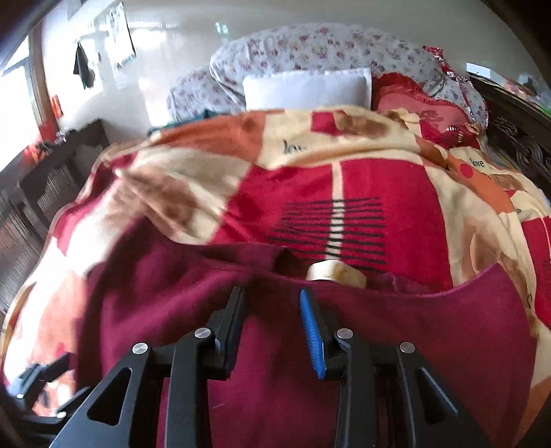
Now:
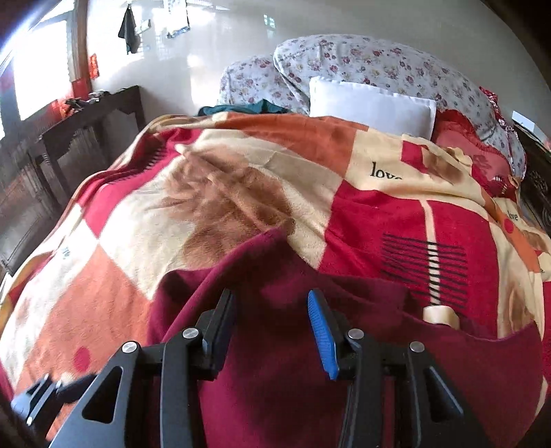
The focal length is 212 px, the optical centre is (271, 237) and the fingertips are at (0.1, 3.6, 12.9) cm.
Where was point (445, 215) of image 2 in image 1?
[359, 170]
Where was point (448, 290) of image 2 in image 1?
[355, 245]
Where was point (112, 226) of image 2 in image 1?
[73, 244]
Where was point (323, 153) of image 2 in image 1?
[235, 146]
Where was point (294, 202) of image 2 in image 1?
[199, 194]
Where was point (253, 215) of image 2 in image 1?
[161, 213]
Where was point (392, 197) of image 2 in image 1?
[301, 169]
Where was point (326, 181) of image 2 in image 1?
[234, 170]
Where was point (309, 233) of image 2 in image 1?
[207, 218]
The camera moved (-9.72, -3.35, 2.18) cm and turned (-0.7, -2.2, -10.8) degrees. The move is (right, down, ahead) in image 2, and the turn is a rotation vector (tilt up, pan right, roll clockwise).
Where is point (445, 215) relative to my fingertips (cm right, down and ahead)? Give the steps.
In image 1: (359, 170)
Lens distortion: too large to triangulate
Estimated depth ≈ 20.7 cm
Right of the camera ≈ 22.7 cm
Down from the camera ≈ -3.0 cm
Offset = (right, down, depth) − fingertips = (22.7, -3.0, 20.7) − (0.1, 3.6, 12.9) = (22.6, -6.6, 7.8) cm
Between the fingers? no
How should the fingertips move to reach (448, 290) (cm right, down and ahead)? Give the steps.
In image 1: (355, 245)
Lens distortion: too large to triangulate
Estimated depth ≈ 15.0 cm
Right of the camera ≈ 17.5 cm
Down from the camera ≈ 5.2 cm
Offset = (right, down, depth) − fingertips = (17.5, 5.2, 15.0) − (0.1, 3.6, 12.9) = (17.4, 1.6, 2.1) cm
Between the fingers? no
